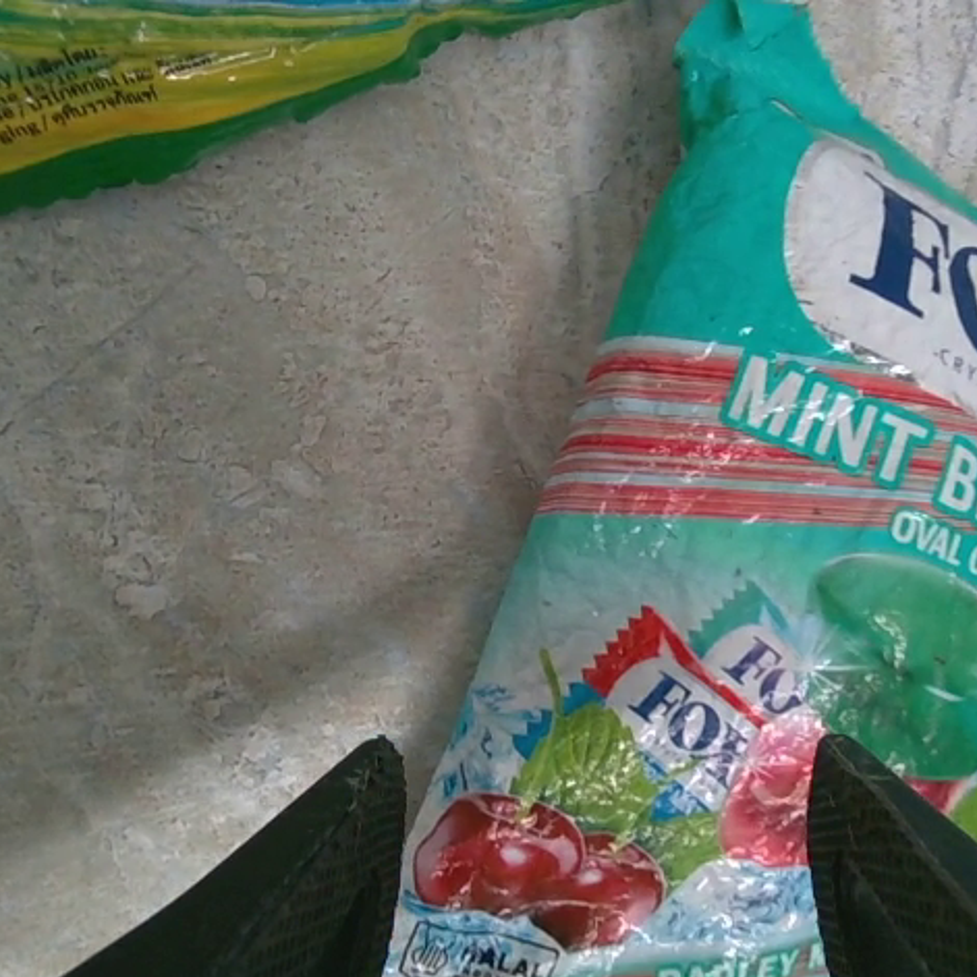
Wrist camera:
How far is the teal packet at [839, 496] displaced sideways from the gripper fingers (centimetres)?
Right 3 centimetres

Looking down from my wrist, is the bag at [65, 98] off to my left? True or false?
True

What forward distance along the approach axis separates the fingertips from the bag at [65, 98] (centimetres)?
~2 centimetres

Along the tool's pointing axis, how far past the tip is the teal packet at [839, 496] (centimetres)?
~3 centimetres

